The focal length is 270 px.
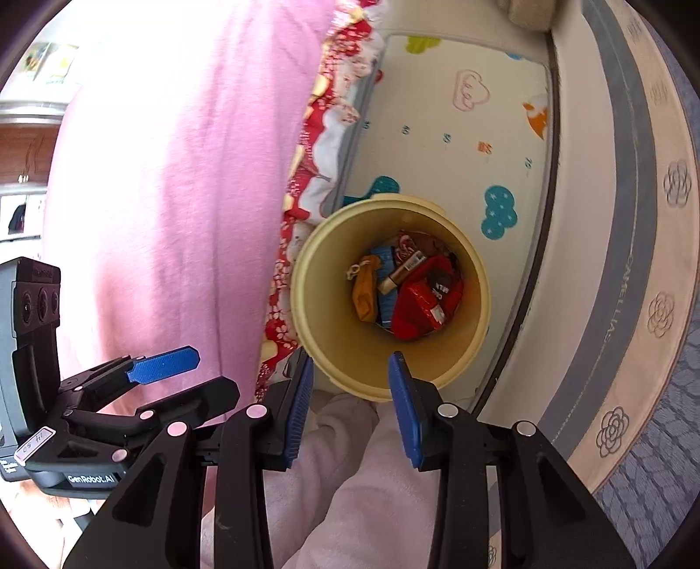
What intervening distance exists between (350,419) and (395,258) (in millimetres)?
385

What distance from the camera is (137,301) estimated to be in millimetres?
217

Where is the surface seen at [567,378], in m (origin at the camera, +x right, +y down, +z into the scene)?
(0.232, 0.090, 0.205)

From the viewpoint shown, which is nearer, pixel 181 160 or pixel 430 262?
pixel 181 160

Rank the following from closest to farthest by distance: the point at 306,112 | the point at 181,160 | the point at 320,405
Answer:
the point at 181,160 < the point at 306,112 < the point at 320,405

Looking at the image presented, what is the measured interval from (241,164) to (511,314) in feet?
1.947

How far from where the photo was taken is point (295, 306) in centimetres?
40.5

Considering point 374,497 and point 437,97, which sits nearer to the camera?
point 374,497

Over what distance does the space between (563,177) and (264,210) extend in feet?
1.842

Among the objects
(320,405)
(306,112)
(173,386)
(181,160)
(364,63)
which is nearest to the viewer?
(181,160)

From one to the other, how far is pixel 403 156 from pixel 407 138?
0.052 m

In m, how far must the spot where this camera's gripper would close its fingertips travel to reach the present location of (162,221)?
0.223

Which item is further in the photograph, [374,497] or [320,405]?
[320,405]

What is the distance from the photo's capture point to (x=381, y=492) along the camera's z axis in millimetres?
291

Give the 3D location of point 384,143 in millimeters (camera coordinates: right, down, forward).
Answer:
(86, -366, 576)

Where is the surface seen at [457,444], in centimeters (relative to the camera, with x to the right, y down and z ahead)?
(3.0, 4.2, 6.2)

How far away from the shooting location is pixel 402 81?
1.728 feet

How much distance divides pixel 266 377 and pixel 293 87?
0.503 meters

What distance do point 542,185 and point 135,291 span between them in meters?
0.746

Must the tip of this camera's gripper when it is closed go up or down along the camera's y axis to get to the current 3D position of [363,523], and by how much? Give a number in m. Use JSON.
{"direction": "down", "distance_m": 0.237}

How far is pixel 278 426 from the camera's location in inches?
2.96

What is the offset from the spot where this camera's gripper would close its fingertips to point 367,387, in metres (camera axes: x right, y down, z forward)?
(0.026, 0.102, 0.257)

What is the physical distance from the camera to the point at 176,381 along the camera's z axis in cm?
27.9

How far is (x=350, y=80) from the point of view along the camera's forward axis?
42.9cm

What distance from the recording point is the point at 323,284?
18.23 inches

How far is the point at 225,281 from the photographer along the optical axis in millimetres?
314

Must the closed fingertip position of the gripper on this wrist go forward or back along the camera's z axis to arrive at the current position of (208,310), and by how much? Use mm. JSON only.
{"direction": "forward", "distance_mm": 169}
